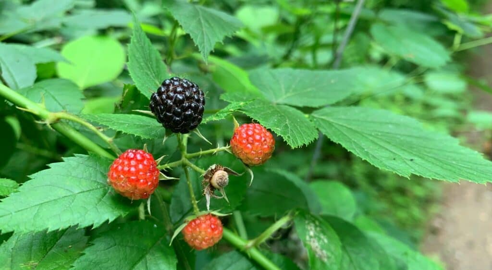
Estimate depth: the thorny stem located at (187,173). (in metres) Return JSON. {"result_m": 0.134}
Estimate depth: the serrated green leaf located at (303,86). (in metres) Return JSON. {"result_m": 0.179}
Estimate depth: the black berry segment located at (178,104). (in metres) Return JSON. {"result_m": 0.121}
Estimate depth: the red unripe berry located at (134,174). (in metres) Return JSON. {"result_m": 0.120}
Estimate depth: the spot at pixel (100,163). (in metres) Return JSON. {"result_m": 0.129}
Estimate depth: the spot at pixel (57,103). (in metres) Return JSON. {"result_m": 0.159}
